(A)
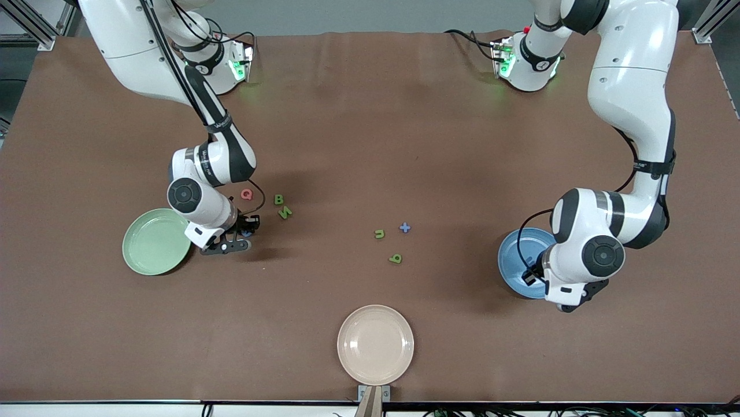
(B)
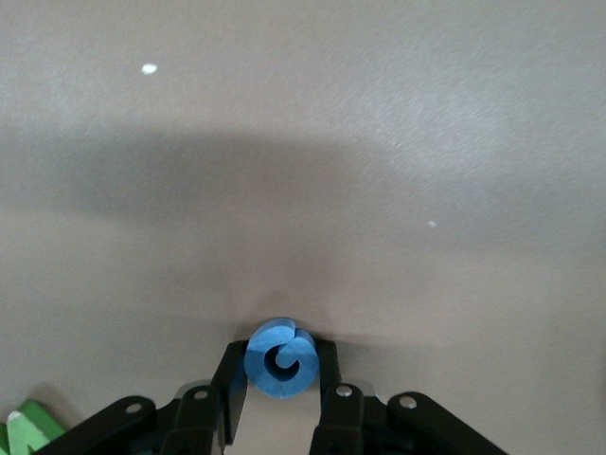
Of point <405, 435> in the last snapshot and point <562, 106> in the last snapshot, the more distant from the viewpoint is point <562, 106> in the last snapshot.
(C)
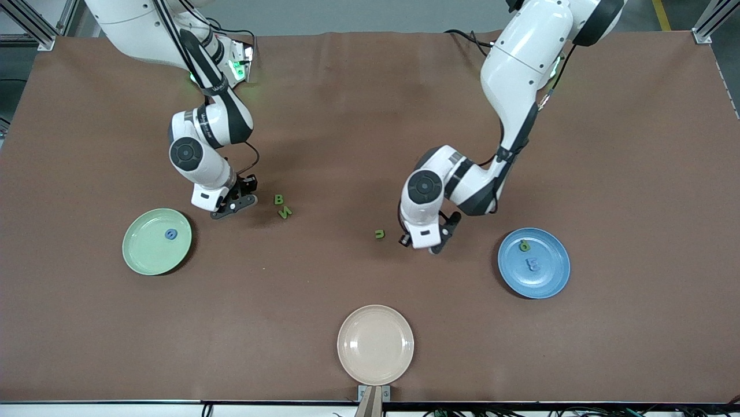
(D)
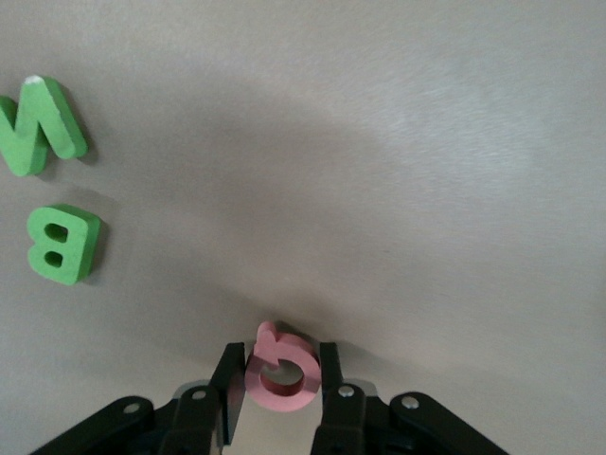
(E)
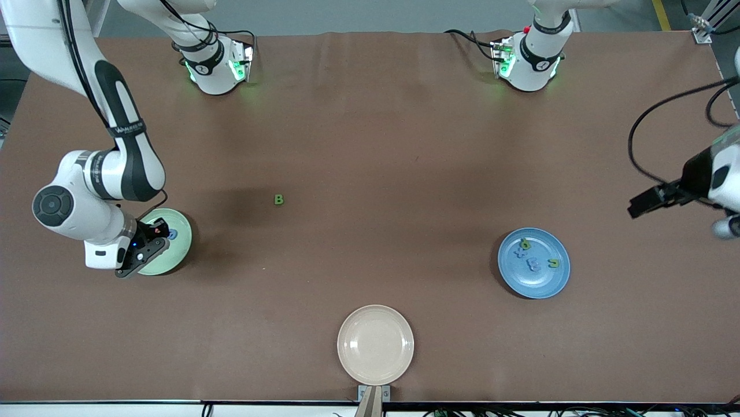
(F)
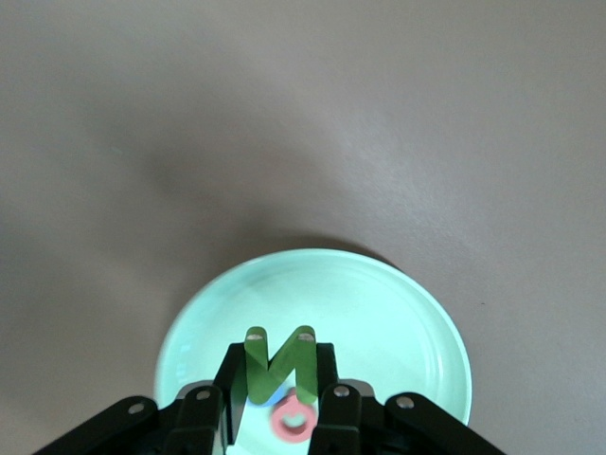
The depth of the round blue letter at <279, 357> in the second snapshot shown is 15 centimeters.
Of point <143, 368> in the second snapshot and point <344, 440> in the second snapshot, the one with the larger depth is point <143, 368> in the second snapshot.
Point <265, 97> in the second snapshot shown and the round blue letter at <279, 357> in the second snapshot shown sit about 10 centimeters from each other.
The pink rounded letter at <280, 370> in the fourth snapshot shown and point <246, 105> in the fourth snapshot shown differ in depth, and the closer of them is point <246, 105> in the fourth snapshot shown.
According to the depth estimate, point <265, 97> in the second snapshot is 14 centimeters from the camera.
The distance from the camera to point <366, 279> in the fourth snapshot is 15 centimeters.
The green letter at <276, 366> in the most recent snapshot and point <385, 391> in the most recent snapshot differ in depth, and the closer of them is the green letter at <276, 366> in the most recent snapshot.
